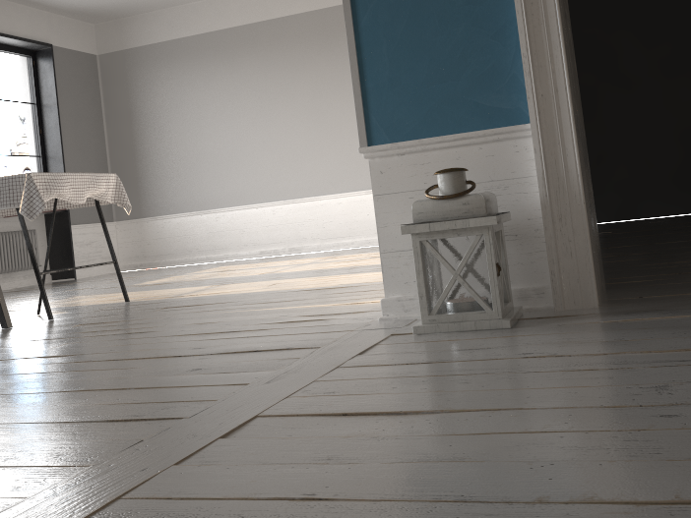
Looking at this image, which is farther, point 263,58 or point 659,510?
point 263,58

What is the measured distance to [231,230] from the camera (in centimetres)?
983

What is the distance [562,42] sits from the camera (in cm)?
269

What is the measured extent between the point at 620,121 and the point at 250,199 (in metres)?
4.01

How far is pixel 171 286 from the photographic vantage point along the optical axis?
6.29m

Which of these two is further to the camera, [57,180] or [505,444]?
[57,180]

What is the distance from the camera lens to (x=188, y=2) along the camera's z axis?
31.9ft

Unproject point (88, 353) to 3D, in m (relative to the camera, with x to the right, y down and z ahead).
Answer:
(-0.89, 0.33, 3.04)

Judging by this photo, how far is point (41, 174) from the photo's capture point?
15.1ft

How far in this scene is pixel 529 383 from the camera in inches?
70.3

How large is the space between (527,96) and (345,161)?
262 inches

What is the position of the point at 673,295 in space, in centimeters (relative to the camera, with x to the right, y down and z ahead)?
(104, 11, 283)

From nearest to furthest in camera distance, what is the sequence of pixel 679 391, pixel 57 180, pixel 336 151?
pixel 679 391 → pixel 57 180 → pixel 336 151

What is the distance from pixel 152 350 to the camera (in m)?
2.92

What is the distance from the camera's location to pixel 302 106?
30.9ft

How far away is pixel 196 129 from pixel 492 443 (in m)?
8.89

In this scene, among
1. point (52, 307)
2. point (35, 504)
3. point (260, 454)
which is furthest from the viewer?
point (52, 307)

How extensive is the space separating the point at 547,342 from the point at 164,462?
3.61 feet

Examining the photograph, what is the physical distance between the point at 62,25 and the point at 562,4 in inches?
319

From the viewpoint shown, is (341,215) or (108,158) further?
(108,158)

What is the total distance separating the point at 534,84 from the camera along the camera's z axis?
107 inches

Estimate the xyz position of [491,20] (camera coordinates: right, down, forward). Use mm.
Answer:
(477, -778, 2789)

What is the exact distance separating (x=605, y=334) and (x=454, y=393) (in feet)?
2.13
